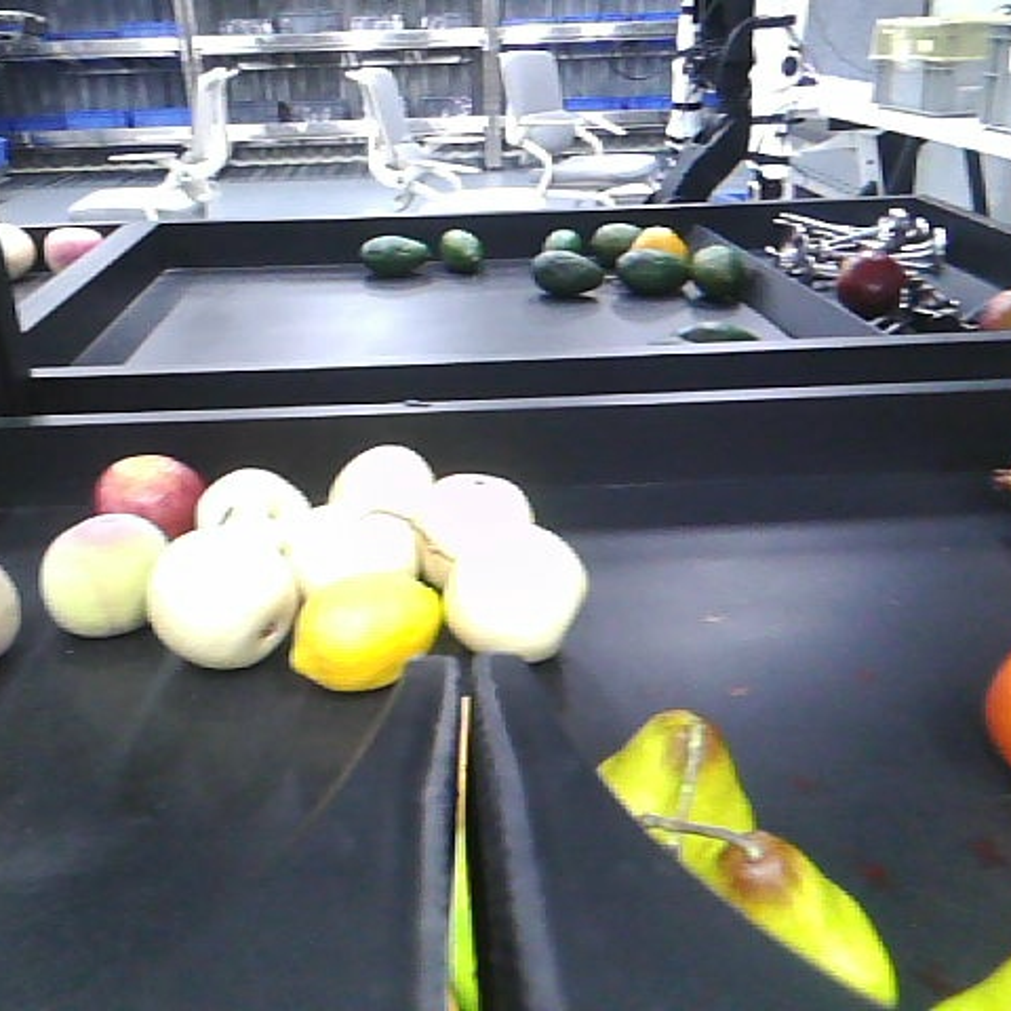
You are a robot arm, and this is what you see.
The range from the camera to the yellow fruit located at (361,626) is 57 cm.
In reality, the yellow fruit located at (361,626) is 8 cm wide.
